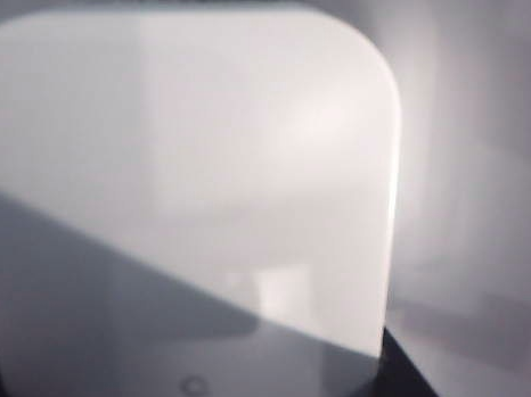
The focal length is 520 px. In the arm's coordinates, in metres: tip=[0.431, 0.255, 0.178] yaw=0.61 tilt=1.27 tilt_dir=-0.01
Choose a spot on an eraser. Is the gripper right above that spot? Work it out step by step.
Eraser: at (170, 205)
Spot straight below the gripper: (207, 336)
Gap right in the picture ≈ 0.014 m, ignoring height (the point only appears left of the landing spot because of the viewpoint)
Gap up in the picture ≈ 0.024 m
Picture right, in the arm's axes = (cos(yaw), sin(yaw)) = (cos(0.61), sin(0.61)) = (0.820, 0.573)
Picture up, in the arm's axes = (-sin(yaw), cos(yaw)) = (-0.573, 0.820)
Move = gap right × picture right + gap up × picture up = 0.014 × (0.820, 0.573) + 0.024 × (-0.573, 0.820) = (-0.002, 0.028) m
New position = tip + move = (0.431, 0.255) + (-0.002, 0.028) = (0.429, 0.283) m
Length of the move = √((-0.002)² + 0.028²) = 0.028 m
Lined up (within 0.02 m)? 0.028 ≥ 0.02, so no
